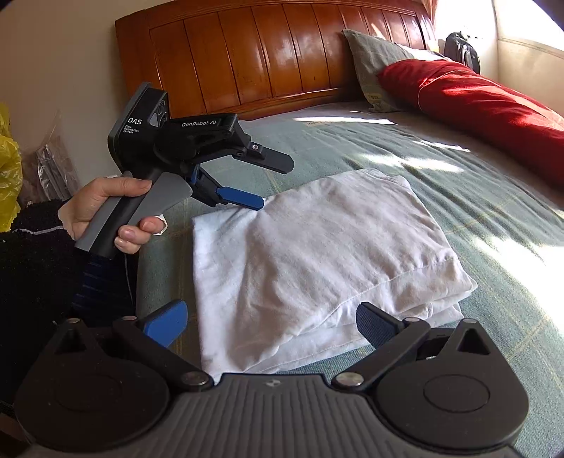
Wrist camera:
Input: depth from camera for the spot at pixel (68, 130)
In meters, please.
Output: 0.729 meters or so.
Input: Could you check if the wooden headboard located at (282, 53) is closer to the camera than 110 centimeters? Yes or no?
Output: Yes
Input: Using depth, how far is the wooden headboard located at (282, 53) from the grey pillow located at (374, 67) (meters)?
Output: Roughly 0.341 meters in a straight line.
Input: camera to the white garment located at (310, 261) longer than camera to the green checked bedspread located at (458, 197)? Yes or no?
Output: No
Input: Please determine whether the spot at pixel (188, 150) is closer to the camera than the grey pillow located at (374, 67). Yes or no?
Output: Yes
